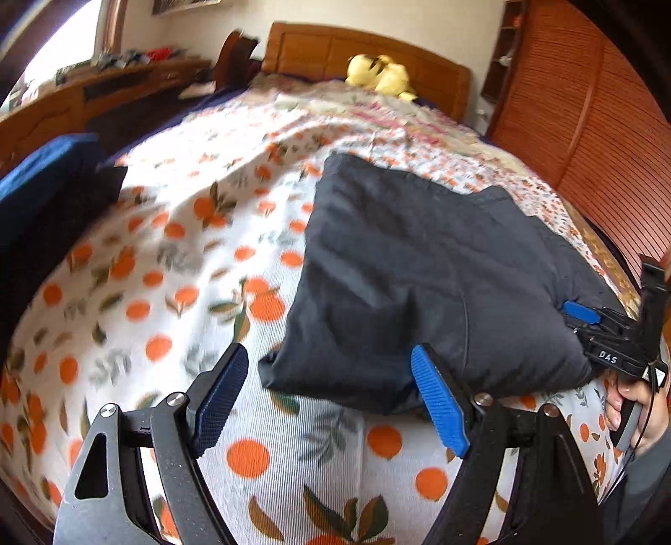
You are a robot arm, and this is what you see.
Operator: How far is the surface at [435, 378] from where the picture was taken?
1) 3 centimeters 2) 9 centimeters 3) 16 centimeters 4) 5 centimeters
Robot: 2)
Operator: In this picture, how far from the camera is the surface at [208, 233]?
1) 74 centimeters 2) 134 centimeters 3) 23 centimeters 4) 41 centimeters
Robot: 3)
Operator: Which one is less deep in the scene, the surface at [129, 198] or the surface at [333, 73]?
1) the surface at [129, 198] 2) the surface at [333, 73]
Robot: 1)
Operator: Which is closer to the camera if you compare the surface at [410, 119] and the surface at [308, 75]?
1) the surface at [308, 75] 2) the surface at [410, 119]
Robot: 2)
